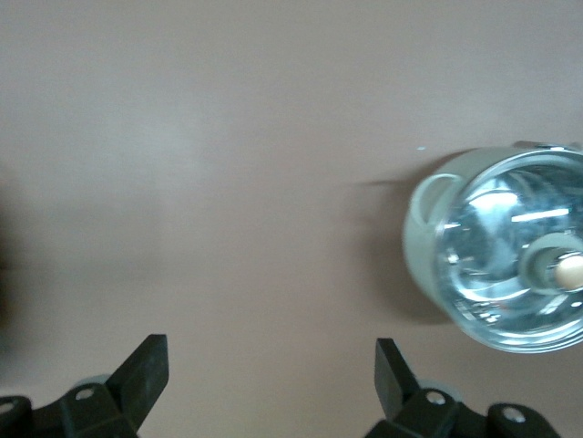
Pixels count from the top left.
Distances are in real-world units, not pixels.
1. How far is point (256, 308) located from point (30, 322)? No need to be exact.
Somewhere around 0.38 meters.
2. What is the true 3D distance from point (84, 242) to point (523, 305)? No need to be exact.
I'd say 0.65 meters.
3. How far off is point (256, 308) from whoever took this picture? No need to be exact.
Point (256, 308) sits about 0.57 meters away.
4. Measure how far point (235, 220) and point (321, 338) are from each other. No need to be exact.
It's about 0.24 meters.
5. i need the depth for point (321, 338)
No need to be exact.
Close to 0.58 meters.
